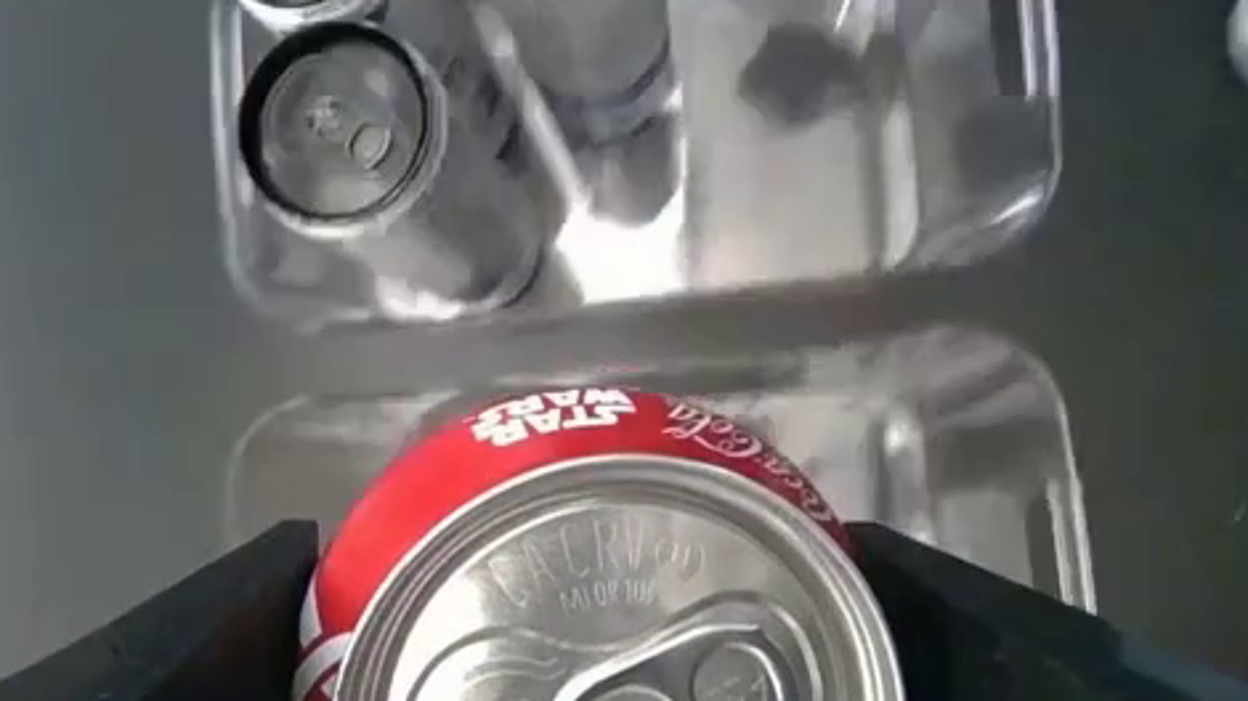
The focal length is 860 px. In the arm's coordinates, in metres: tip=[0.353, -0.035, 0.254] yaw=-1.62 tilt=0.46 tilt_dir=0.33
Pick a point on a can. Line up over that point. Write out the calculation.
Can: pixel (598, 683)
Going straight down, the gripper lands at: (599, 562)
Offset right in the picture ≈ 0.003 m
Offset up in the picture ≈ -0.008 m
Picture right, in the arm's axes = (cos(yaw), sin(yaw)) = (cos(-1.62), sin(-1.62)) = (-0.049, -0.999)
Picture up, in the arm's axes = (-sin(yaw), cos(yaw)) = (0.999, -0.049)
Move = offset right · picture right + offset up · picture up = 0.003 · (-0.049, -0.999) + (-0.008) · (0.999, -0.049) = (-0.008, -0.003) m
Target = tip + move = (0.353, -0.035) + (-0.008, -0.003) = (0.345, -0.038) m
Distance to move = √((-0.008)² + (-0.003)²) = 0.009 m
Lined up before the move (within 0.02 m)? 0.009 < 0.02, so yes
